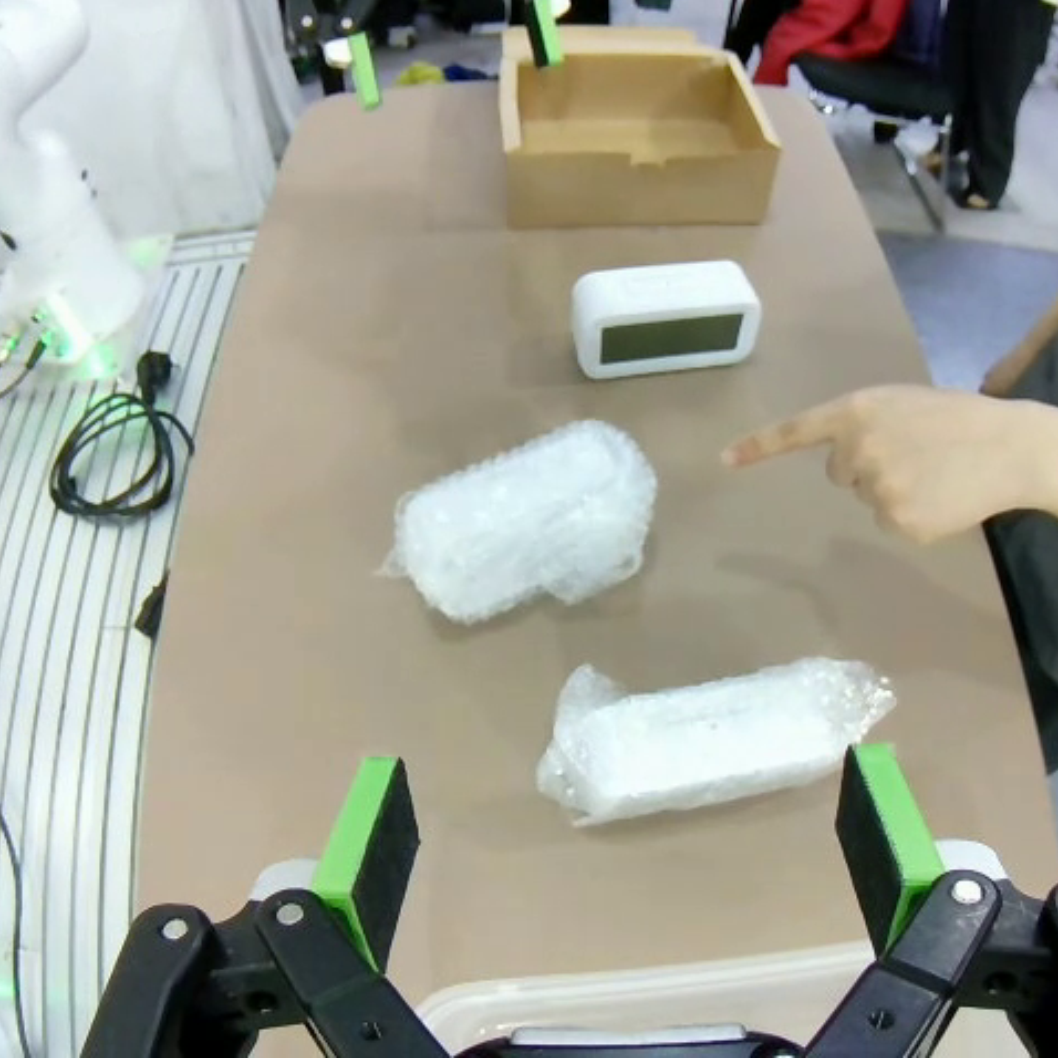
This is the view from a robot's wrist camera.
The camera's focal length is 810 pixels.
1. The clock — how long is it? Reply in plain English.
It's about 138mm long.
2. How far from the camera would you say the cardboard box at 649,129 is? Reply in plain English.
The cardboard box at 649,129 sits about 785mm away.
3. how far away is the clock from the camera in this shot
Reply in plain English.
Looks like 564mm.
